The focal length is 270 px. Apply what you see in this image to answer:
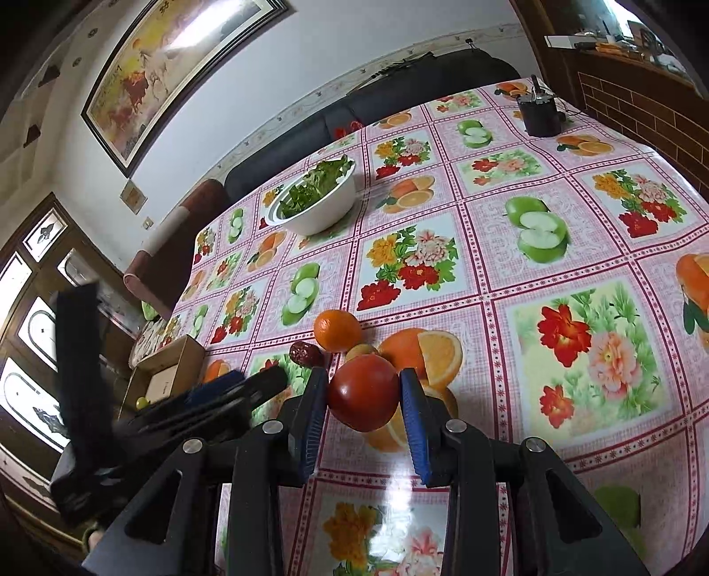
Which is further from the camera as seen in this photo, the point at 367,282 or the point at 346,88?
the point at 346,88

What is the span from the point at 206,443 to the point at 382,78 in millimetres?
1645

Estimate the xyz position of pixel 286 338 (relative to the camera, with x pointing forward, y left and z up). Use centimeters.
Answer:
(26.6, 7.7, -3.4)

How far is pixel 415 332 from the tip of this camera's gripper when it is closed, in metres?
0.077

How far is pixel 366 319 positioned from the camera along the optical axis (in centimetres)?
22.8

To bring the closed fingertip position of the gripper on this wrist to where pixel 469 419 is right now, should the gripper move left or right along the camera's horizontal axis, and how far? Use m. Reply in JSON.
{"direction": "right", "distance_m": 0.060}

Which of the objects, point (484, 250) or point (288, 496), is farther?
point (484, 250)

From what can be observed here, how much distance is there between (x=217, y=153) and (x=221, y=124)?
235 mm

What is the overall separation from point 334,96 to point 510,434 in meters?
1.733

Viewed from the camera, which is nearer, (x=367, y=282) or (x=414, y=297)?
(x=414, y=297)

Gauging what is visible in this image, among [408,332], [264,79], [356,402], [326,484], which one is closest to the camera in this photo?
[356,402]

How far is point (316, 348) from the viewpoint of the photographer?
0.718 feet

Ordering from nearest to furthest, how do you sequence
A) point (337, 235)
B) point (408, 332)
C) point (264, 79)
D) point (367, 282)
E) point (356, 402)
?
point (356, 402) → point (408, 332) → point (367, 282) → point (337, 235) → point (264, 79)

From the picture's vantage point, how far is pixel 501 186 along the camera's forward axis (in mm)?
236

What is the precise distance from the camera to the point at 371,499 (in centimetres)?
13.2

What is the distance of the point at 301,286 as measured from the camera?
307 mm

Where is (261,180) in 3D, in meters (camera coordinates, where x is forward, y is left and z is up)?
(1.435, 0.601, 0.749)

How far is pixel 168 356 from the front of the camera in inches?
13.73

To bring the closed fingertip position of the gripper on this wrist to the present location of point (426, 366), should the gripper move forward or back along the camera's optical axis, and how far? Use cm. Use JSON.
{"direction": "forward", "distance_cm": 4.5}

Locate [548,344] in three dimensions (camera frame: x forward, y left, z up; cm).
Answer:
(13.6, -11.3, -2.4)

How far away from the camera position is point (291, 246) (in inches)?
15.34

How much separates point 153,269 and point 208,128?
1051 mm

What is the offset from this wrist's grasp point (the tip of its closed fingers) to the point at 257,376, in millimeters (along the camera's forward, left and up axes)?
(26, 65, -8)

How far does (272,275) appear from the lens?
358 mm

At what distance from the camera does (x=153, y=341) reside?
1745mm

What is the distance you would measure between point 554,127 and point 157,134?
7.679ft

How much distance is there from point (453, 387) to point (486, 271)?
94 mm
